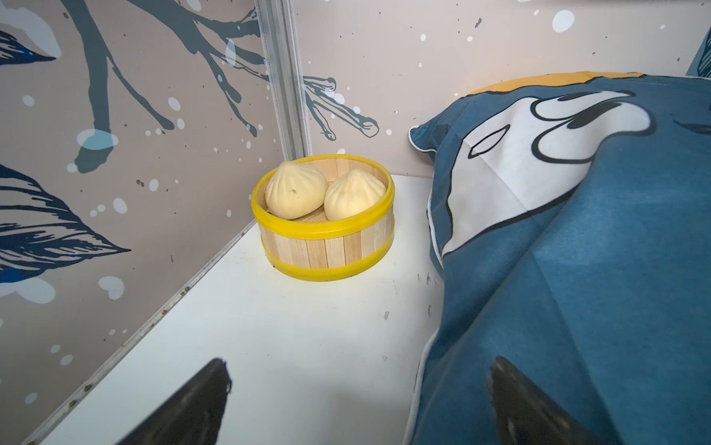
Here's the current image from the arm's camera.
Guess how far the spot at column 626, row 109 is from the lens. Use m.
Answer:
0.146 meters.
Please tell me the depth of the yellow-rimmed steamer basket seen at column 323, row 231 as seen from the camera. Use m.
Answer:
0.250 meters.
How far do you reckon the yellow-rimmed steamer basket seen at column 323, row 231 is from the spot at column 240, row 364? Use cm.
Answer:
12.1 centimeters.
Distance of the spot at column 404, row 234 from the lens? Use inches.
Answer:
13.3 inches.
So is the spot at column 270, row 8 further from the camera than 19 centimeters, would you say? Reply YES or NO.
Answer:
YES.
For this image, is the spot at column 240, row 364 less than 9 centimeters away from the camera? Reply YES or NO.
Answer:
NO.
